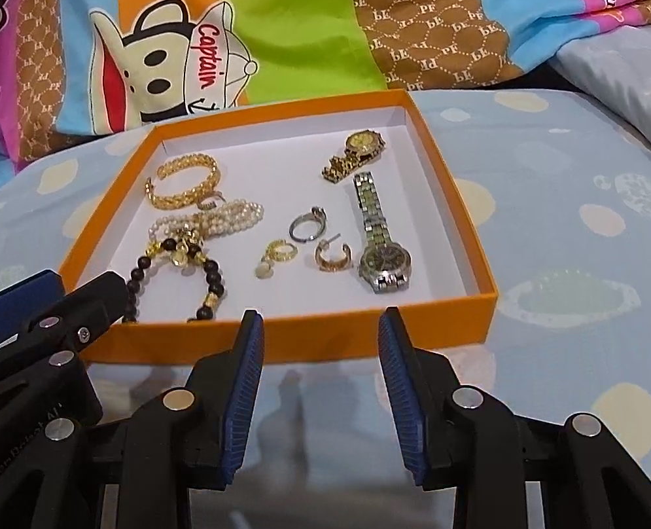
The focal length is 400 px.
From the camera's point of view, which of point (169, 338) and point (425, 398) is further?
point (169, 338)

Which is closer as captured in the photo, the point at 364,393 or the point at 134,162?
the point at 364,393

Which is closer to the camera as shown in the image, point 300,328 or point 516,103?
point 300,328

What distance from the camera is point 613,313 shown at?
156 mm

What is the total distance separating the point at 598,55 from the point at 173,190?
1.339ft

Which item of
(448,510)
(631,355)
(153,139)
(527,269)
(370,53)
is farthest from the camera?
(370,53)

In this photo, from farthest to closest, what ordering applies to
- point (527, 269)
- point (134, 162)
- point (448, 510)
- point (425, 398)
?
point (134, 162) → point (527, 269) → point (448, 510) → point (425, 398)

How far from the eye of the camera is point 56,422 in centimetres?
6.6

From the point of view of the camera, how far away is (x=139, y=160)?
27.6cm

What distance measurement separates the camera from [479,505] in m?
0.055

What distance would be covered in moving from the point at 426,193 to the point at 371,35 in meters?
0.243

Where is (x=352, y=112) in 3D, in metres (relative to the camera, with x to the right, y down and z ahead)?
(0.021, -0.117, 0.298)

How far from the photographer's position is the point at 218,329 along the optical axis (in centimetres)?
15.2

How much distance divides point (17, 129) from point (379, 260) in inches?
22.58

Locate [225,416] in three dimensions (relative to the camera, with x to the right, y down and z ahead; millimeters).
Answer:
(-20, 32, 78)

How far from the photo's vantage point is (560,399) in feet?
0.446

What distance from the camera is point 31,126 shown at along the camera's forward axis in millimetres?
431

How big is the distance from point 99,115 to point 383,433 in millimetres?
478

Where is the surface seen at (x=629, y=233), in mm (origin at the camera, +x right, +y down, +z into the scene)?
(176, -13, 186)

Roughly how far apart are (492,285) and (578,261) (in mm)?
78

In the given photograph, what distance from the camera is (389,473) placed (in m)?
0.131

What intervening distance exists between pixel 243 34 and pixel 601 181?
386mm

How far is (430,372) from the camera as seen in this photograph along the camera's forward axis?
9.4cm
